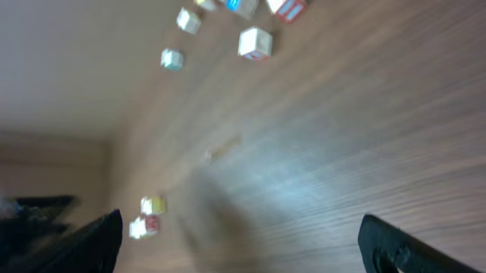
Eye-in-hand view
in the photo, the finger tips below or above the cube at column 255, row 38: Below.
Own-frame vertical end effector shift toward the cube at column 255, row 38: Up.
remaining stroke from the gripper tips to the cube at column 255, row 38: 11 inches.
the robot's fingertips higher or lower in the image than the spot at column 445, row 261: Higher.
